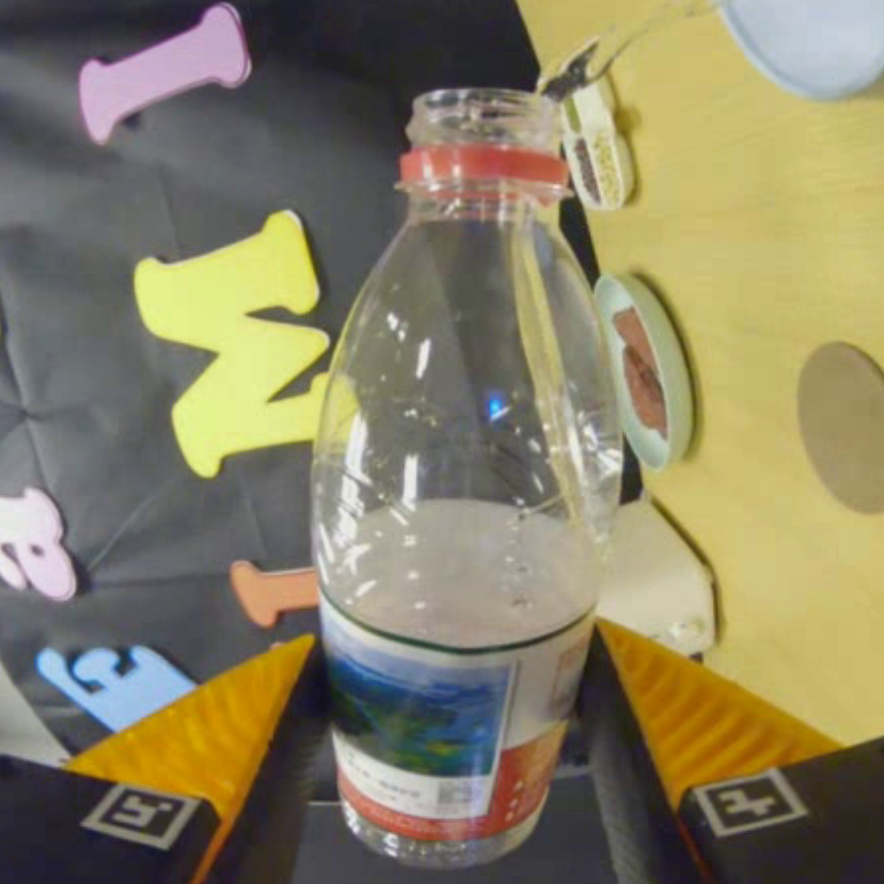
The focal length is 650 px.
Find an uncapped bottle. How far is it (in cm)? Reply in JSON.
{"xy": [462, 472], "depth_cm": 10.5}
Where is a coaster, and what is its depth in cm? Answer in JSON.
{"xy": [855, 427], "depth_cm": 33.0}
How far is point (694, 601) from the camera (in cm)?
55.8
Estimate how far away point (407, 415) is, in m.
0.11
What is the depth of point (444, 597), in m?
0.10
